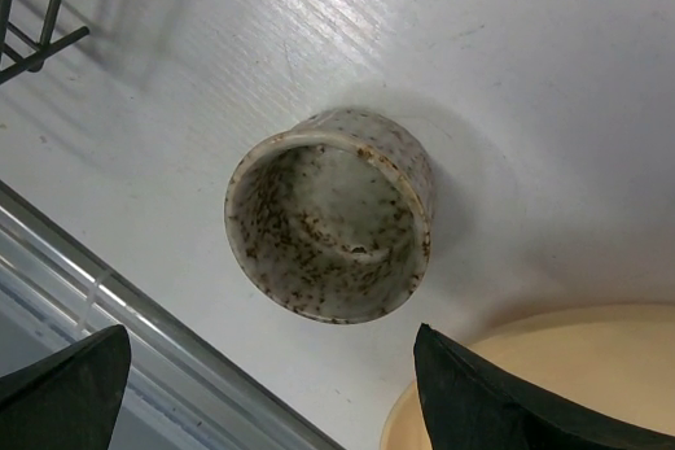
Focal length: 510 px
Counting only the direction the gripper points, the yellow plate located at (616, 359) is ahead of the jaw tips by 0.018 m.
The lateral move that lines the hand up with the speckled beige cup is 0.022 m right.
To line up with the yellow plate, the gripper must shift right.
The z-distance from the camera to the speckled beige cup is 0.200 m.
